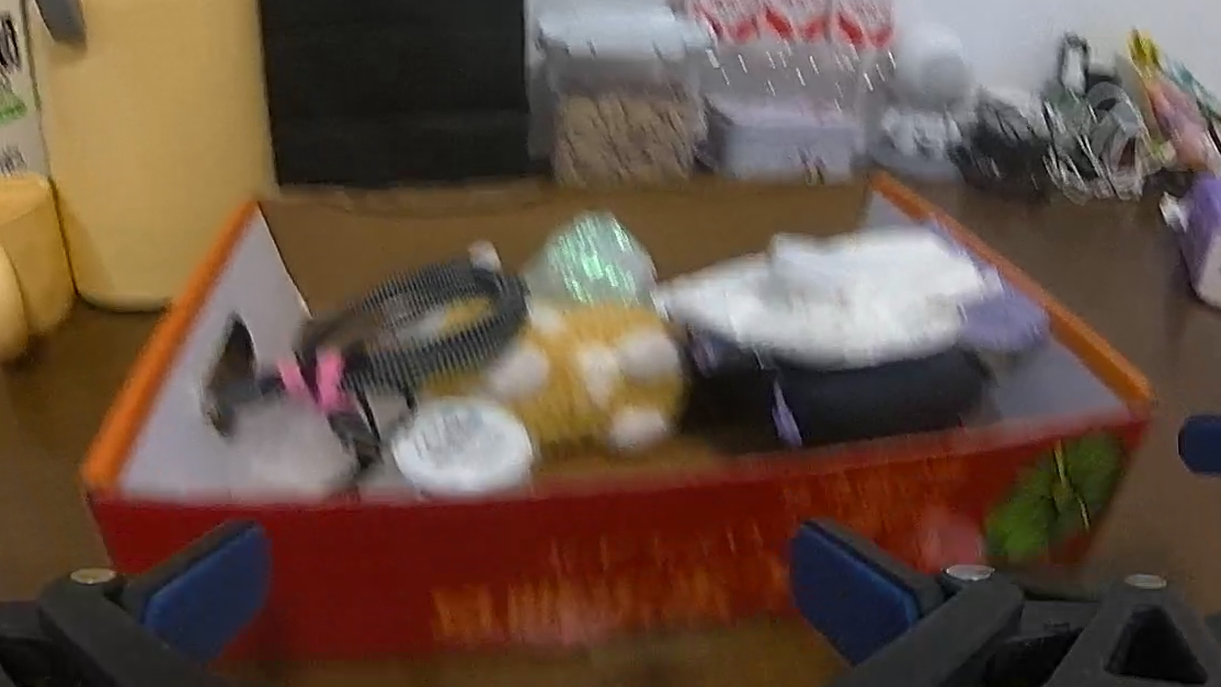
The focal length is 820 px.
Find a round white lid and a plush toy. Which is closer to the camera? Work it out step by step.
Round white lid: at (460, 444), depth ~ 23.9 cm
Plush toy: at (589, 375), depth ~ 29.3 cm
Depths: 23.9 < 29.3
Closer: round white lid
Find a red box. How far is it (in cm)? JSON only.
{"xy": [625, 548], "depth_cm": 20.6}
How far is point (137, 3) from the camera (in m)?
0.36
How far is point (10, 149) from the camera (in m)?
0.47
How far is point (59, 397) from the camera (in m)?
0.35
